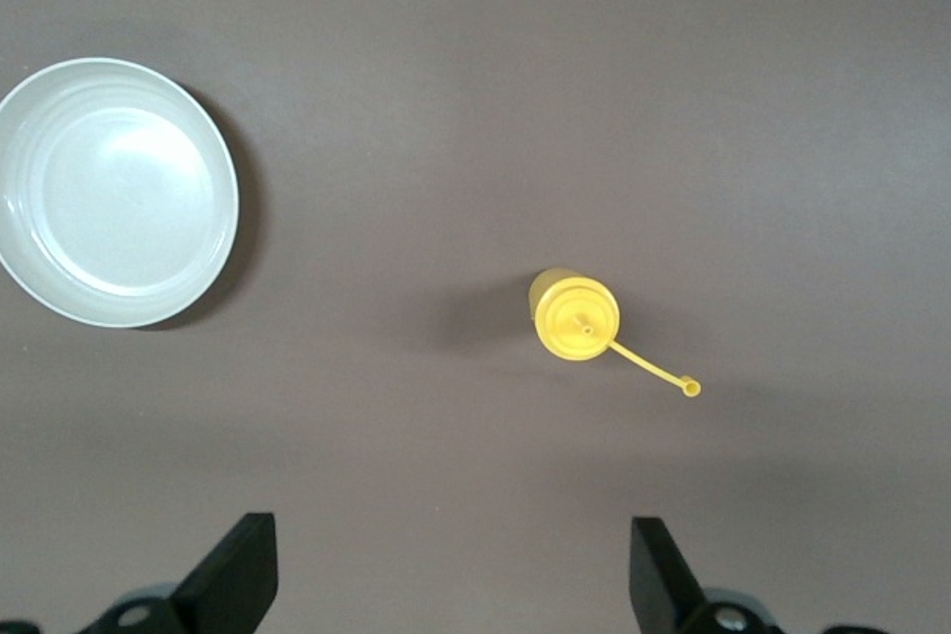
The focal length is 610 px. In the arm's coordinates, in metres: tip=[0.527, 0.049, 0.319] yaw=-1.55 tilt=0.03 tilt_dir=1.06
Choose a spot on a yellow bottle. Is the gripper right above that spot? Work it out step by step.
Yellow bottle: pixel (577, 317)
Going straight down, the gripper lands at: (492, 344)
Offset right in the image ≈ 0.052 m
Offset up in the image ≈ 0.037 m
Image right, in the arm's axes = (cos(yaw), sin(yaw)) = (cos(-1.55), sin(-1.55)) = (0.021, -1.000)
Image up, in the arm's axes = (-sin(yaw), cos(yaw)) = (1.000, 0.021)
Move = offset right × image right + offset up × image up = 0.052 × (0.021, -1.000) + 0.037 × (1.000, 0.021) = (0.038, -0.051) m
New position = tip + move = (0.527, 0.049) + (0.038, -0.051) = (0.565, -0.002) m
Distance to move = √(0.038² + (-0.051)²) = 0.064 m
Lined up (within 0.02 m)? 0.064 ≥ 0.02, so no
